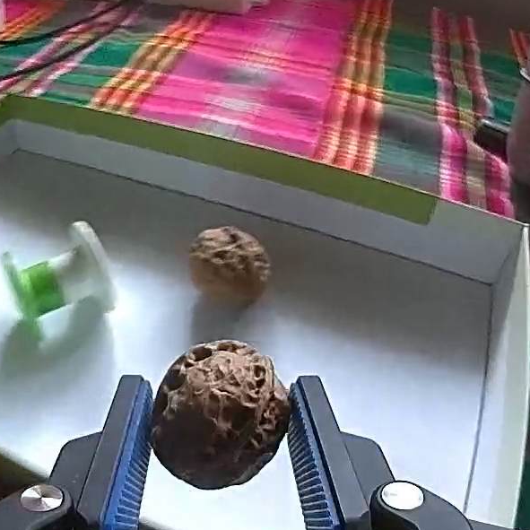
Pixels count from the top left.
Let me know the depth of the tray @ 399,293.
a. 13.7 cm b. 20.6 cm
Answer: b.
The walnut @ 220,406 less wide than 1.4 cm?
a. No b. Yes
Answer: a.
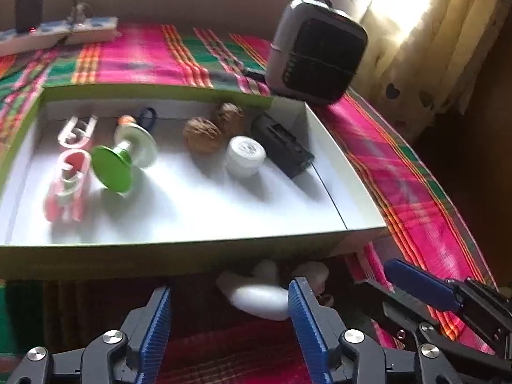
Let me know the depth of the white cap.
a. 18.8 cm b. 8.7 cm c. 1.8 cm d. 4.0 cm
Answer: a.
The white cap less wide than 6.6 cm?
a. No b. Yes
Answer: b.
